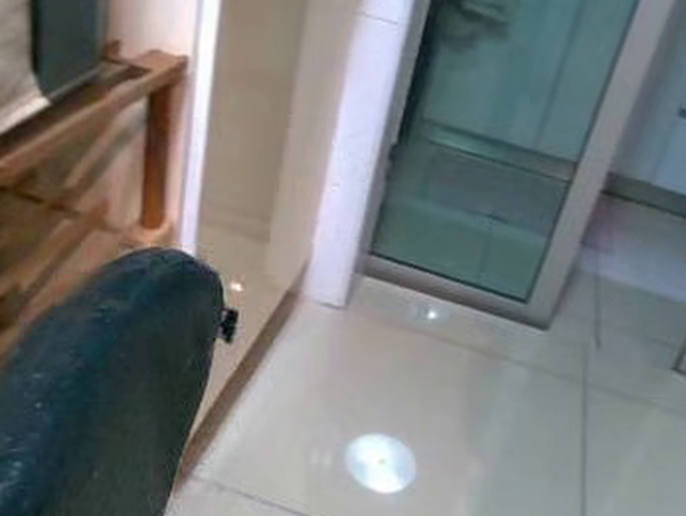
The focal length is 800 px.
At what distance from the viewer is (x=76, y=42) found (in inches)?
23.07

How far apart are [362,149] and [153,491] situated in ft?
3.952

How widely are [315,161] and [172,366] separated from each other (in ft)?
3.681

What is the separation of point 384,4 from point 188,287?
1123 millimetres

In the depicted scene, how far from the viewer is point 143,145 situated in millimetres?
767

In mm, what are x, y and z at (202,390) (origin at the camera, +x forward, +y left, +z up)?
(103, 17, -16)

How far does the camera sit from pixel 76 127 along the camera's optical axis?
59.9 centimetres

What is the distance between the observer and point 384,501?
1.093m

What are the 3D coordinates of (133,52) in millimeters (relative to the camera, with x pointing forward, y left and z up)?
(737, 191, 189)

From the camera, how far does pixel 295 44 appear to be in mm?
933

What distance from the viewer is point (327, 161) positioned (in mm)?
1270

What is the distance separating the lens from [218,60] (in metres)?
0.745

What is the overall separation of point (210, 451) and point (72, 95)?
2.072 ft

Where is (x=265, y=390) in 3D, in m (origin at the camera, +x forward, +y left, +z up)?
(1.235, 0.114, -0.197)

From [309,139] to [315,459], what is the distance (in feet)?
1.464

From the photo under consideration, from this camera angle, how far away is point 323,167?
50.02 inches

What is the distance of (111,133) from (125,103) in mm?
80

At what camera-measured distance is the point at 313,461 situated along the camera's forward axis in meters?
1.131
